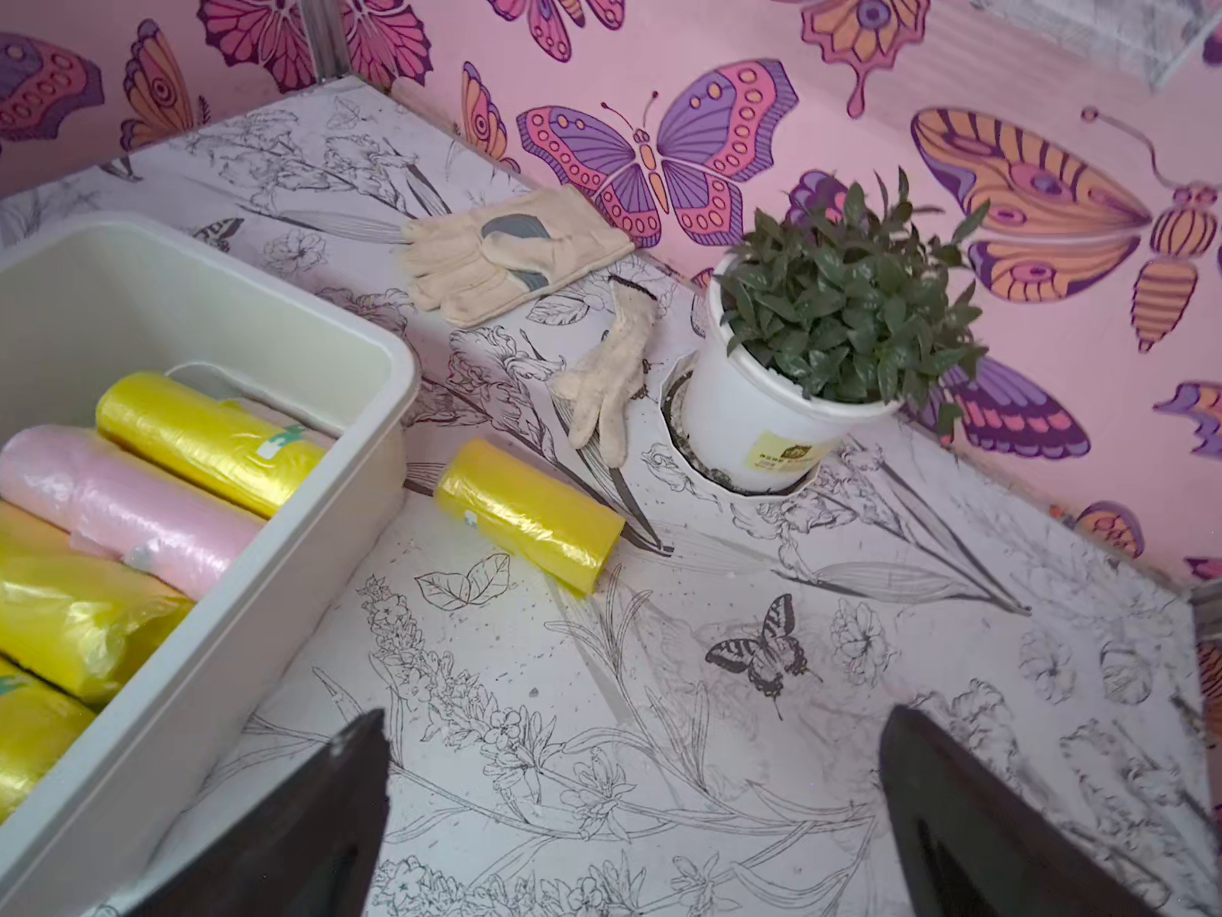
<question>If a caption for this image read 'the pink roll near (134,513) is on the left, the yellow roll near (536,517) is on the right', would the caption contain an error?</question>
<answer>no</answer>
<question>Turn this picture through a half turn: is the storage box near (108,297) then on the right or left of it?</question>
<answer>right</answer>
<question>Would the left-right distance between the yellow roll near (536,517) and the pink roll near (134,513) start shrinking if the yellow roll near (536,517) rolled toward the left of the picture?</question>
<answer>yes</answer>
